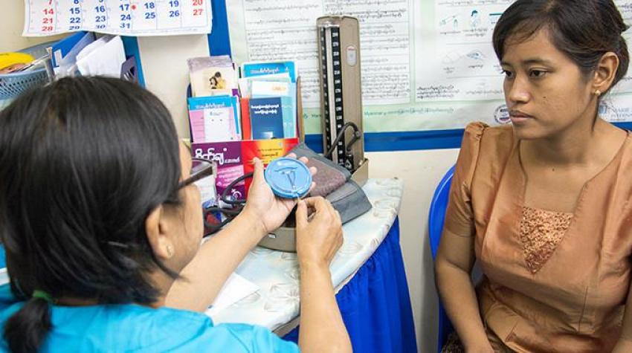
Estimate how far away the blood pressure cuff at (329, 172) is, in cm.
135.3
